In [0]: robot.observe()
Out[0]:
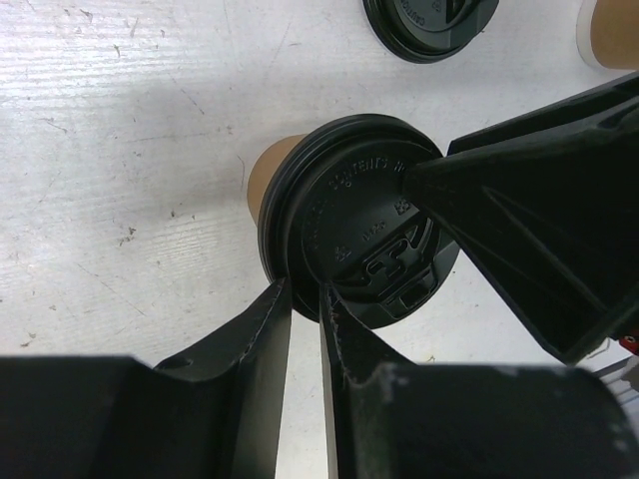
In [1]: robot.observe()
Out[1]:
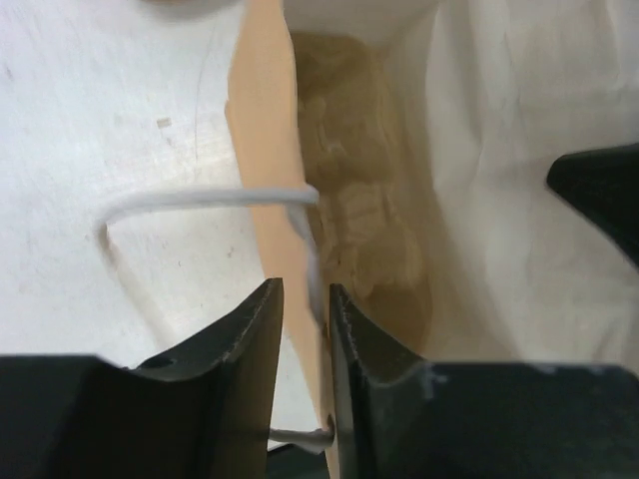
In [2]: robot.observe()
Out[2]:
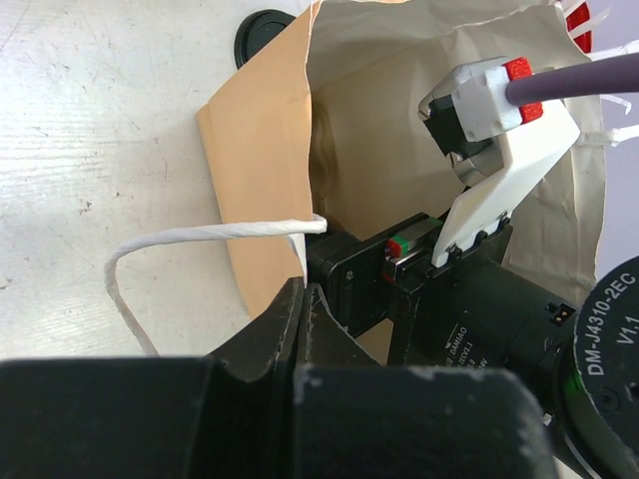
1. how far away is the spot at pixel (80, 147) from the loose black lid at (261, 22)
200mm
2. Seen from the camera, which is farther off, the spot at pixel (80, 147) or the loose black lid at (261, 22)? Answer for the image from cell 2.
The loose black lid at (261, 22)
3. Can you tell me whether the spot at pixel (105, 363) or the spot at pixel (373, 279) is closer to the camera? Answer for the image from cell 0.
The spot at pixel (105, 363)
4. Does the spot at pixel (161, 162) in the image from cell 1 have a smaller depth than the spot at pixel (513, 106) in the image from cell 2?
Nope
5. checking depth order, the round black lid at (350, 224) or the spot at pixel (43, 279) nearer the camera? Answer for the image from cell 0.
The round black lid at (350, 224)
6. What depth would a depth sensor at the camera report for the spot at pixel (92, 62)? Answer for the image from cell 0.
184mm
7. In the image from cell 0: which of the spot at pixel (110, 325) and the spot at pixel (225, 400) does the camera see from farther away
The spot at pixel (110, 325)
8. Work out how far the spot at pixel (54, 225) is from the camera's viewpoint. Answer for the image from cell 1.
344mm
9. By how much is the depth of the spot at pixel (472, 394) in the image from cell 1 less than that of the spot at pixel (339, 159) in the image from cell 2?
305mm
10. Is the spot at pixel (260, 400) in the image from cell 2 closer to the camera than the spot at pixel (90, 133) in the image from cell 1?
Yep
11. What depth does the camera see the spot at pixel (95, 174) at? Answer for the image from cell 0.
200mm
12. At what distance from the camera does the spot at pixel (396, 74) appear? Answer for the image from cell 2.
256mm
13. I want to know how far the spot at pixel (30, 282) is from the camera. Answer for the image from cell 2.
299mm
